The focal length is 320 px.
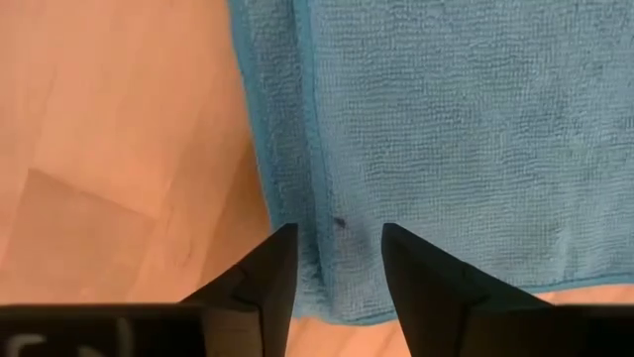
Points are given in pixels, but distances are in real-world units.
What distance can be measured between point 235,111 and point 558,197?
12.8 cm

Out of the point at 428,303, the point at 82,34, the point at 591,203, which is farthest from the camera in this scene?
the point at 591,203

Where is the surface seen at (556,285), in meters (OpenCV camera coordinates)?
(0.104, 0.045, 0.137)

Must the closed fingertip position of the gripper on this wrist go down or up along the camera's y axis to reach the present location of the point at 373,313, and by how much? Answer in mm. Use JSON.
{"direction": "down", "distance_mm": 38}

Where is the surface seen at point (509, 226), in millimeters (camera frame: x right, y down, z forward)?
(78, 19, 128)

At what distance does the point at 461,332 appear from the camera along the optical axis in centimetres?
6.5

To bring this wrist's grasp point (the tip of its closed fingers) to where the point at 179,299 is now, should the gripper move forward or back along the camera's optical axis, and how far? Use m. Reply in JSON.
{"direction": "forward", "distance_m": 0.021}

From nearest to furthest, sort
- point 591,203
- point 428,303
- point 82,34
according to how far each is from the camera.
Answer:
1. point 428,303
2. point 82,34
3. point 591,203

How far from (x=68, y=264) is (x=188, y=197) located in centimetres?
5.5

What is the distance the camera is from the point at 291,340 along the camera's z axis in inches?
5.45

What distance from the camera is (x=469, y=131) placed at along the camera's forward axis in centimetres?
11.6

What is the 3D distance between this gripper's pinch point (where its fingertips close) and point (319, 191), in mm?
20

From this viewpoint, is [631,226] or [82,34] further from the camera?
[631,226]

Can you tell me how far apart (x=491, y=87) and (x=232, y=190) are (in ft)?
0.33

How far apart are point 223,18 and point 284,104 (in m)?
0.03

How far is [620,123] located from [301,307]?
14.1cm

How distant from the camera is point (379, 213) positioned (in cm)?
12.4

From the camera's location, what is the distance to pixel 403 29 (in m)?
0.11

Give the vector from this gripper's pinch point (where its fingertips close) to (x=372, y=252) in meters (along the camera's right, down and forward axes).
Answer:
(0.013, 0.010, 0.019)

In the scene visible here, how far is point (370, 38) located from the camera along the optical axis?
0.11 metres

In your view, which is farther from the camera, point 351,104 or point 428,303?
point 351,104

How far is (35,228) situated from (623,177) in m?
0.23

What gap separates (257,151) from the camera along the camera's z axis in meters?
0.11

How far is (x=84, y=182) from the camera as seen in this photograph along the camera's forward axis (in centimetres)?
11.5

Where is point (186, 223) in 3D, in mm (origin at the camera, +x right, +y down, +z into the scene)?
(-48, 16, 121)

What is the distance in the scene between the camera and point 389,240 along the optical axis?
10.4 cm

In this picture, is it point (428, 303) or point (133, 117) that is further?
point (133, 117)
